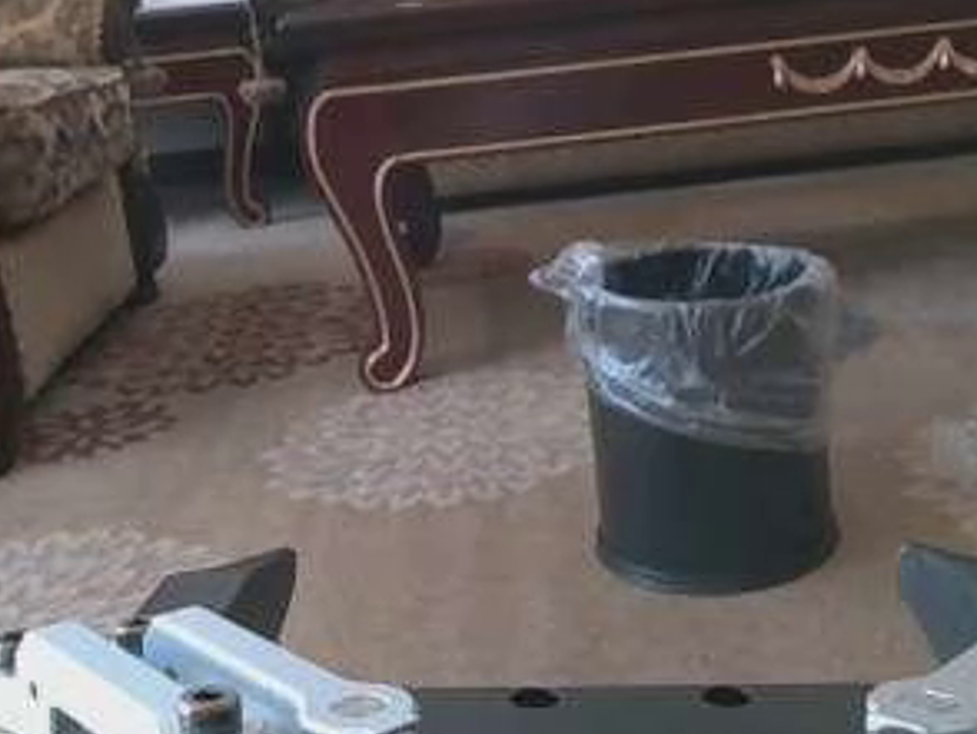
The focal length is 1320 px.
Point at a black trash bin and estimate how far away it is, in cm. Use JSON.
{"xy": [702, 340], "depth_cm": 108.1}
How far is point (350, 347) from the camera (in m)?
2.004
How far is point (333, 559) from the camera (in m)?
1.285
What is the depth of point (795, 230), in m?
2.400
